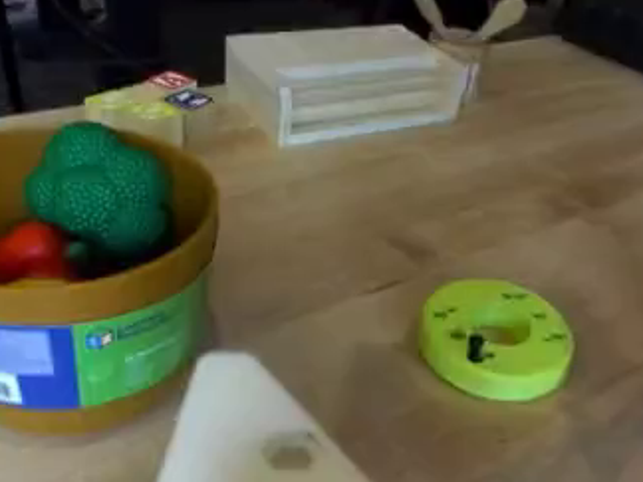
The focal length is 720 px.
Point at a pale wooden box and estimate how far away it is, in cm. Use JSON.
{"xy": [328, 84], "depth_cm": 62.8}
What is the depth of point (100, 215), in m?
0.34
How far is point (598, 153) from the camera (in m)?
0.68
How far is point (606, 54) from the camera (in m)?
0.90
